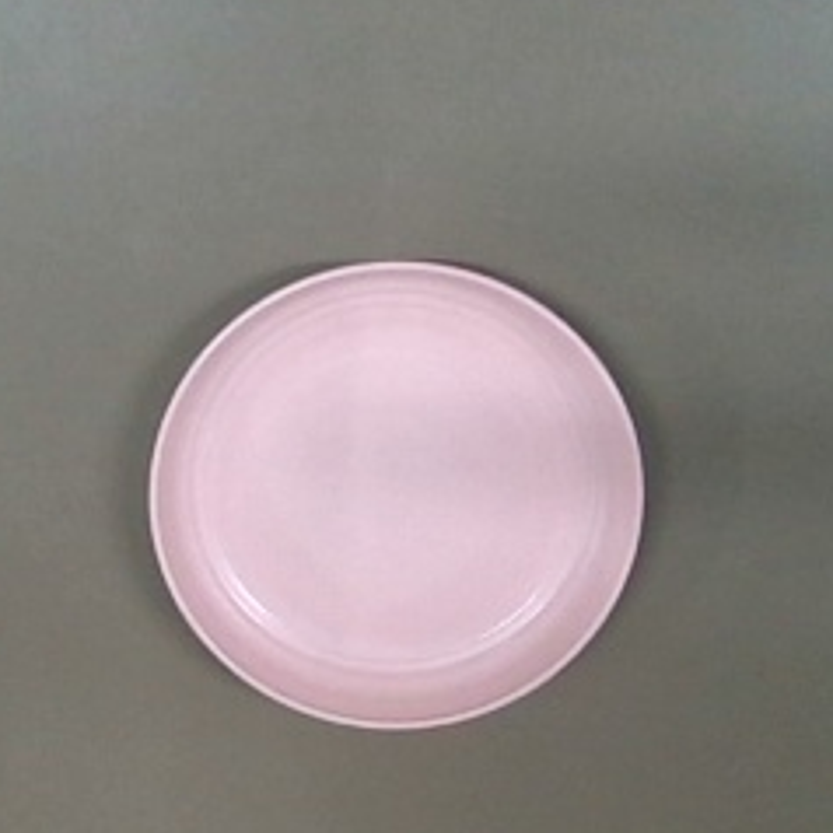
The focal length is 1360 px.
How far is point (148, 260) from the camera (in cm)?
55.6
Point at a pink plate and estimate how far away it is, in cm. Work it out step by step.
Position in the image: (397, 488)
Opposite edges: (148, 497), (642, 497)
Apparent span = 642 - 148 = 494 px
True span ≈ 20.0 cm
Distance = focal length * true span / apparent span = 1360 * 20.0 / 494 = 55.1 cm
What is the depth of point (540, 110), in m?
0.532
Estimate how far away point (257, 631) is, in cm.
58.4
